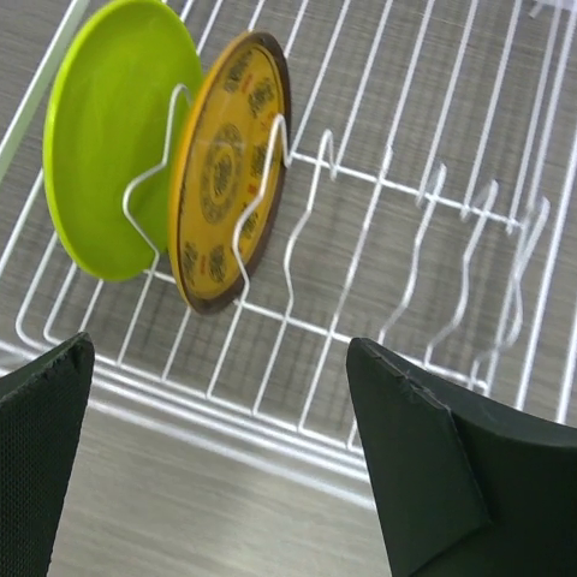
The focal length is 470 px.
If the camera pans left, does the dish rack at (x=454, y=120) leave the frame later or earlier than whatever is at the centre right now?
earlier

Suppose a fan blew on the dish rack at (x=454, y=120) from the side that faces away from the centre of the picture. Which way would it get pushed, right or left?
left

